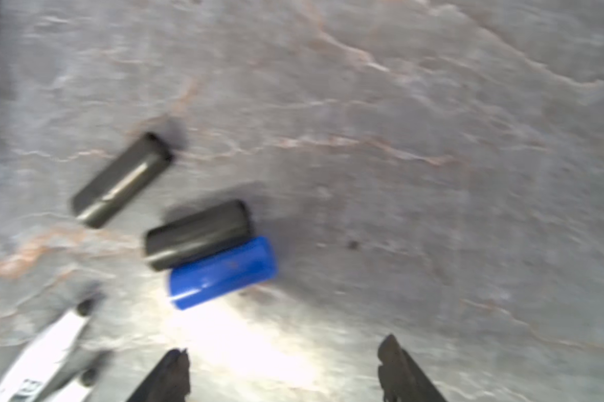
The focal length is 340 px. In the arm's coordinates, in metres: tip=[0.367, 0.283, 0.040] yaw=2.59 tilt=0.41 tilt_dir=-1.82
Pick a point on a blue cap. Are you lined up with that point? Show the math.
Blue cap: pixel (223, 272)
Where the gripper would land: (290, 319)
Error right in the image ≈ -0.020 m
Error up in the image ≈ 0.019 m
Image right, in the arm's axes = (cos(yaw), sin(yaw)) = (cos(2.59), sin(2.59)) = (-0.852, 0.524)
Image up, in the arm's axes = (-sin(yaw), cos(yaw)) = (-0.524, -0.852)
Move = error right × image right + error up × image up = -0.020 × (-0.852, 0.524) + 0.019 × (-0.524, -0.852) = (0.007, -0.027) m
Target = tip + move = (0.367, 0.283) + (0.007, -0.027) = (0.374, 0.256) m
Distance to move = √(0.007² + (-0.027)²) = 0.028 m
Lined up (within 0.02 m)? 0.028 ≥ 0.02, so no
